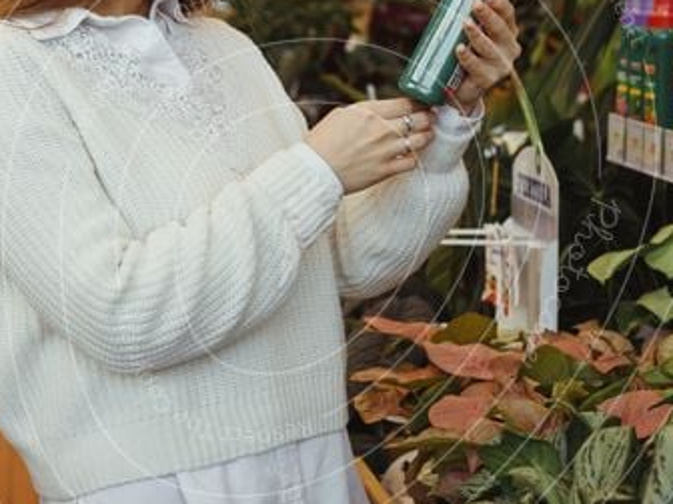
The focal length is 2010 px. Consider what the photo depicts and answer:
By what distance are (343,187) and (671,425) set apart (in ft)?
1.05

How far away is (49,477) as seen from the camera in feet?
5.56

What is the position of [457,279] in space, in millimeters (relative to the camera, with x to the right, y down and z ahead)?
(177, 40, 2933)

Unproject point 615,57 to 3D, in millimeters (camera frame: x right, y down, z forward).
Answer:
(446, -312, 3221)

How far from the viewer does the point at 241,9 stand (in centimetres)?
409

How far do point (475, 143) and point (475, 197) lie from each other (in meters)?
0.16

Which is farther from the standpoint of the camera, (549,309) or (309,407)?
(549,309)

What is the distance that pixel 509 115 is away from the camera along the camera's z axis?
351 cm

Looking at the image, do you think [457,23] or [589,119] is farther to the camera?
[589,119]

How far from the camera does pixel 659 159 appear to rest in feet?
8.94

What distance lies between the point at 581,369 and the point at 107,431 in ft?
2.71

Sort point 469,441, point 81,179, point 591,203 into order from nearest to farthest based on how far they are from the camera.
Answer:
1. point 81,179
2. point 469,441
3. point 591,203

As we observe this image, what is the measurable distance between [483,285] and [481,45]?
1404 mm

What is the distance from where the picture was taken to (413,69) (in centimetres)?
171

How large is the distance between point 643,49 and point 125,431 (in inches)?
54.1

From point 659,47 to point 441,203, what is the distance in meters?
1.05

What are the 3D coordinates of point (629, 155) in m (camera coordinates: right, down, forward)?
(0.42, -0.14, 2.87)

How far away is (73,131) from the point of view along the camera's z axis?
5.27 ft

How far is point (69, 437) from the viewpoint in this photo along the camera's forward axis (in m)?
1.66

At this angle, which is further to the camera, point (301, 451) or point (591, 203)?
point (591, 203)

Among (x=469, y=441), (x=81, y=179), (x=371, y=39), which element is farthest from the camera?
(x=371, y=39)

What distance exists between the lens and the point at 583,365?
7.64ft

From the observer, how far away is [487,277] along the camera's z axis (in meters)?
2.83
